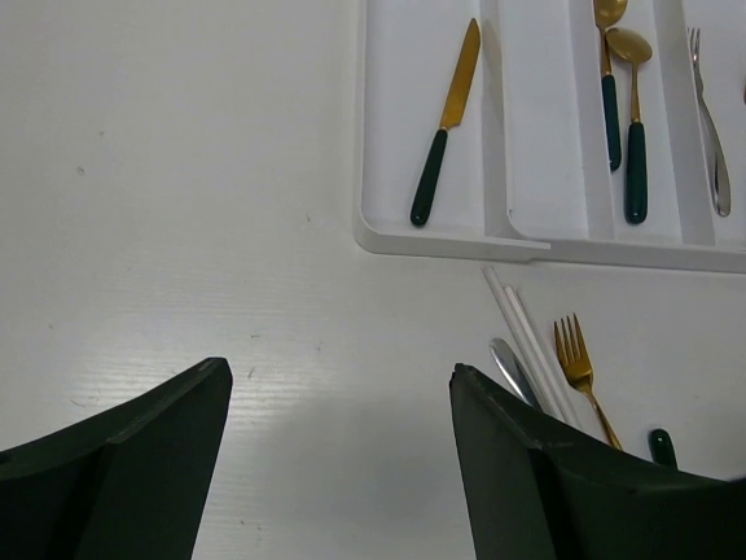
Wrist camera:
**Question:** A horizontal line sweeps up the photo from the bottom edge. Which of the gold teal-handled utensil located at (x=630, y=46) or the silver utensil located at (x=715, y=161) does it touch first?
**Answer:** the silver utensil

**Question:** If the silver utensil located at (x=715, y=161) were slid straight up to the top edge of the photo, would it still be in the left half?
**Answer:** no

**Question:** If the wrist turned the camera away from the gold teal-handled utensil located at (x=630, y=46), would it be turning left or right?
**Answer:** left

